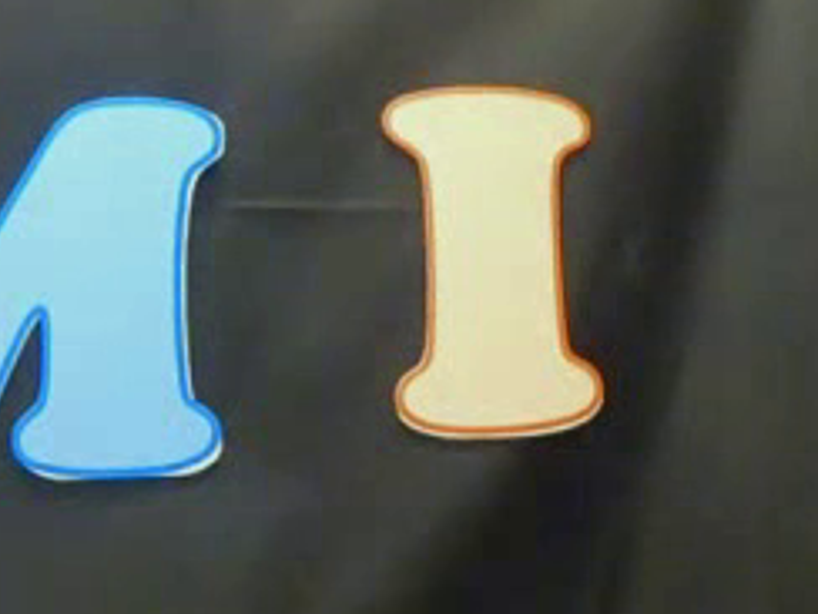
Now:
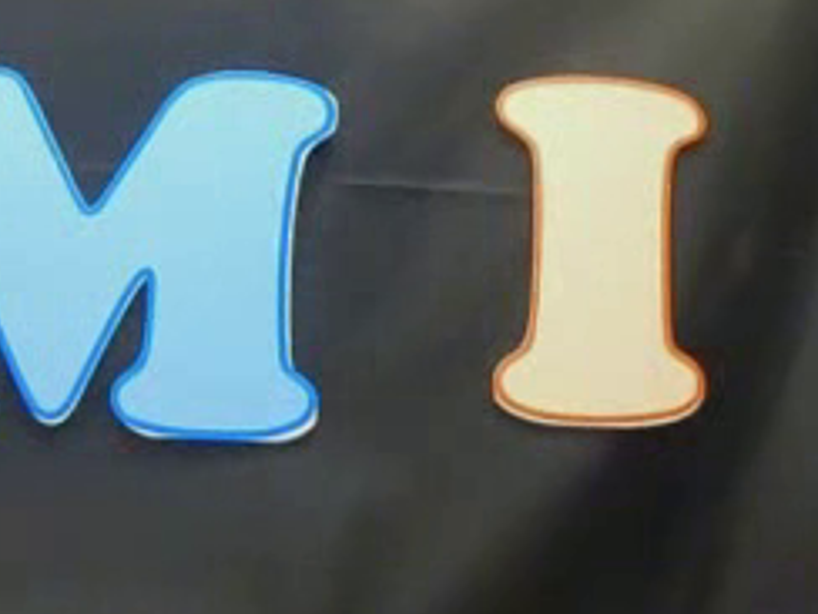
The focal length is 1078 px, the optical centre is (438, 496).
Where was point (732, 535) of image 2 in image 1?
[637, 533]
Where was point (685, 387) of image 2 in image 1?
[584, 392]
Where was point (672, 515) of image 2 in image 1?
[578, 518]
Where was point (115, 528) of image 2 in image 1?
[26, 574]
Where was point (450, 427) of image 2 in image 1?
[355, 448]
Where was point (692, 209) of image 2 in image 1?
[581, 215]
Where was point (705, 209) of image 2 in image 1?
[594, 214]
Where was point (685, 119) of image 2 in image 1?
[570, 125]
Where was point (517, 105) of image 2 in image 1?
[404, 119]
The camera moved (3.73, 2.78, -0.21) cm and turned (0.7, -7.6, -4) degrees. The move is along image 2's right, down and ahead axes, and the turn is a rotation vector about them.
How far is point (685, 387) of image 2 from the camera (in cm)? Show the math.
In image 1: (584, 392)
Lens distortion: too large to triangulate
Estimated depth ≈ 80.9 cm
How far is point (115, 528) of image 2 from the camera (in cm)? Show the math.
In image 1: (26, 574)
Lens distortion: too large to triangulate
Estimated depth ≈ 74.8 cm
